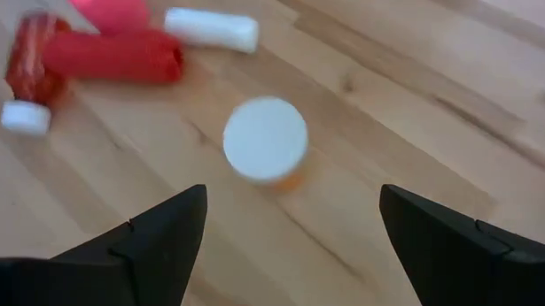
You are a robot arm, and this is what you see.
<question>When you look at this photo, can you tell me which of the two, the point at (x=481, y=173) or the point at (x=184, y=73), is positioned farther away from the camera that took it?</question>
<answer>the point at (x=184, y=73)</answer>
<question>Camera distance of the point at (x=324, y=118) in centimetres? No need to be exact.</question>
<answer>22 cm</answer>
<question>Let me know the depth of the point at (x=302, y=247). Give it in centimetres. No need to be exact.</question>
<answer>19 cm</answer>
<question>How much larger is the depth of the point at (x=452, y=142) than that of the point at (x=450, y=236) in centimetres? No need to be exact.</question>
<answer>13 cm</answer>
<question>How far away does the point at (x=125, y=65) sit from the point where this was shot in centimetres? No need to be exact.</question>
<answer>22 cm</answer>
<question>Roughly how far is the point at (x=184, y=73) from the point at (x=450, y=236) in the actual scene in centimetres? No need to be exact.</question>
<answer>23 cm</answer>
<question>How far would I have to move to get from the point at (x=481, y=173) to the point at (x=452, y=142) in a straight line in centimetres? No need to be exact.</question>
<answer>3 cm</answer>
